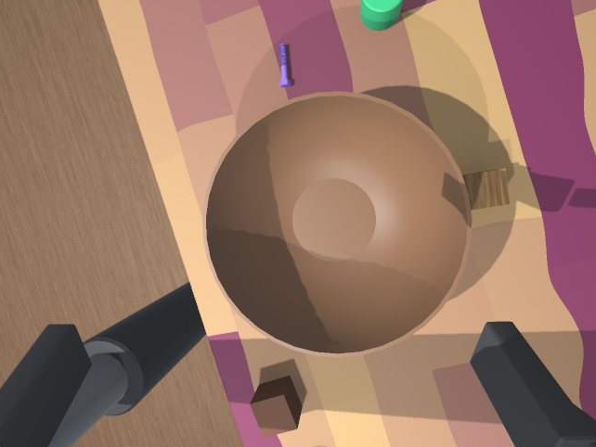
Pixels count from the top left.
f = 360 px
**Along the viewing direction, how far away is the cylinder at (382, 1)?
A) 28.5cm
B) 79.7cm
C) 47.7cm**
A

**Can you tell how far the bolt at (283, 66) is from the camera?
A) 59.9cm
B) 32.9cm**
B

**I'd like the distance from the camera to the bowl at (337, 223).
A) 48.6cm
B) 33.9cm**
B

**Compare the depth of point (407, 446) and the block at (487, 188). Which is farther?
A) point (407, 446)
B) the block at (487, 188)**
A

**Point (5, 18) or point (486, 316): which one is nearer the camera?
A) point (5, 18)
B) point (486, 316)**
B

**how far away is the block at (487, 188) from the bolt at (283, 66)
A) 20.7cm
B) 65.4cm
C) 36.8cm
D) 116.3cm**
A

